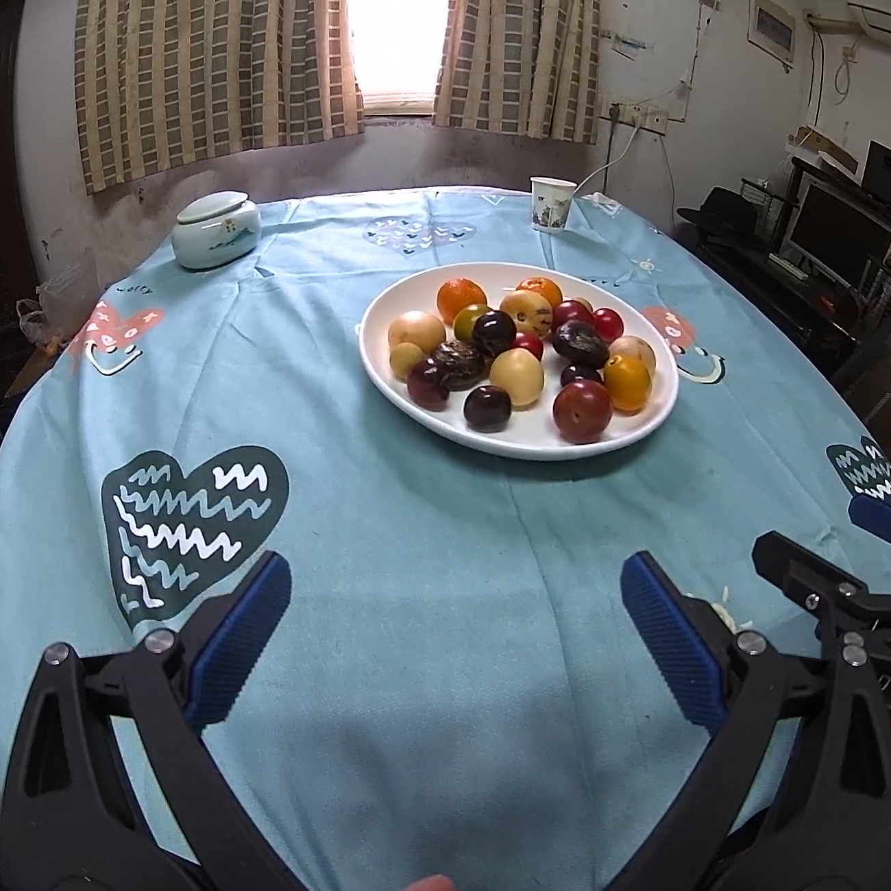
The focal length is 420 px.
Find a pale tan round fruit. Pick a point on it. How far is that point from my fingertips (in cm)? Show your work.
Where the fingertips would meet: at (453, 544), depth ≈ 13.1 cm
Pale tan round fruit: at (517, 372), depth ≈ 28.2 cm
Ahead = object depth - fingertip depth = 28.2 - 13.1 = 15.1 cm
Right of the fingertips ≈ 4.3 cm
Down from the fingertips ≈ -7.7 cm
Total distance = √(ahead² + right² + down²) = √(15.1² + 4.3² + (-7.7)²) = 17.5 cm
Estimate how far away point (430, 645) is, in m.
0.184
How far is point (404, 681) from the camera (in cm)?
17.1
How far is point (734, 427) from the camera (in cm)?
30.3
